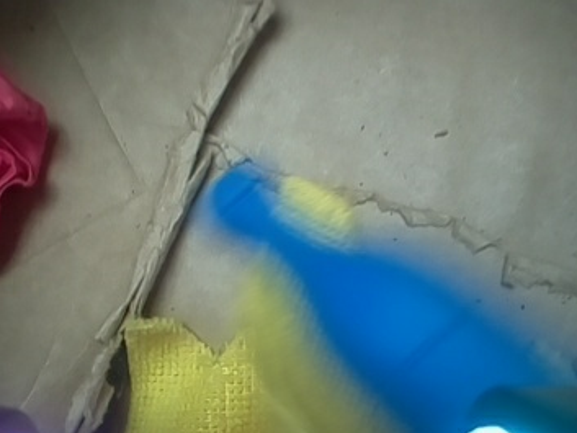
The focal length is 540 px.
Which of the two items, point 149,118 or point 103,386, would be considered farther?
point 149,118

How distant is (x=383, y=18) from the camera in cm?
14.2

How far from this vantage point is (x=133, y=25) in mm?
145

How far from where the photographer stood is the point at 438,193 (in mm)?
134

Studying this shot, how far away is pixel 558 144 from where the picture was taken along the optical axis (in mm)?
134

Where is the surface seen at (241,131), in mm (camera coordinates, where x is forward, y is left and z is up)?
(140, 12, 22)

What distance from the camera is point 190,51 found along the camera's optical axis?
0.141m

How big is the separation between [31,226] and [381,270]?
91 mm

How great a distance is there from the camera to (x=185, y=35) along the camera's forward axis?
142 millimetres

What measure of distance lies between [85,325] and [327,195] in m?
0.069

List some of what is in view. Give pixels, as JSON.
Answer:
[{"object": "blurred blue bottle", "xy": [381, 311]}]

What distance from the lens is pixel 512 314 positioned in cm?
12.7

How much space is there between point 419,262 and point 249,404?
5.2 cm

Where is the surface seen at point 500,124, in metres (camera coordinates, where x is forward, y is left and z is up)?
(0.136, -0.051, 0.022)

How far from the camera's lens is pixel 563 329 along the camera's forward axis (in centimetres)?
12.6

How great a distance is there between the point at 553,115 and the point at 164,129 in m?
0.095
